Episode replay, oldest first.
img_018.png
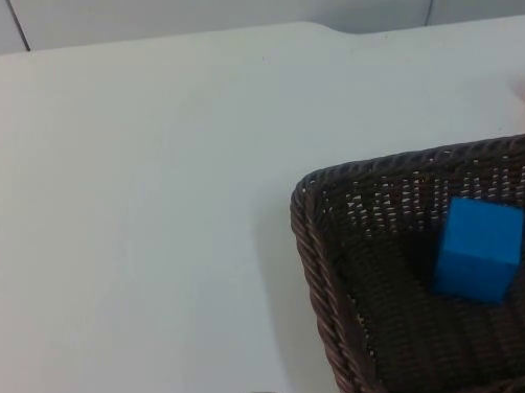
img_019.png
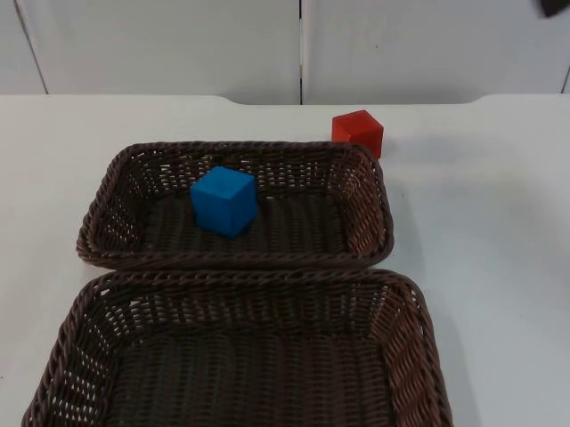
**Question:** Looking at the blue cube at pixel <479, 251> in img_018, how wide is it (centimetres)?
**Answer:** approximately 5.2 centimeters

